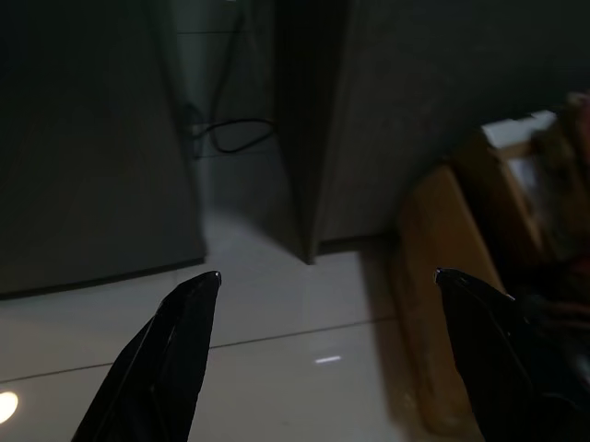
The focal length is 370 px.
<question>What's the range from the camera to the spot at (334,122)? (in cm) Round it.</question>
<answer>55</answer>
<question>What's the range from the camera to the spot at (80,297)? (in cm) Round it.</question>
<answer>88</answer>
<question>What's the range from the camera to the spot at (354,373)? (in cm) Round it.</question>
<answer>81</answer>
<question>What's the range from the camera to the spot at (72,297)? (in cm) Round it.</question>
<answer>88</answer>
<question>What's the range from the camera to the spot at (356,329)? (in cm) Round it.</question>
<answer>87</answer>
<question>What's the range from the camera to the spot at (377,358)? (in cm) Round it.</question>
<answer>84</answer>
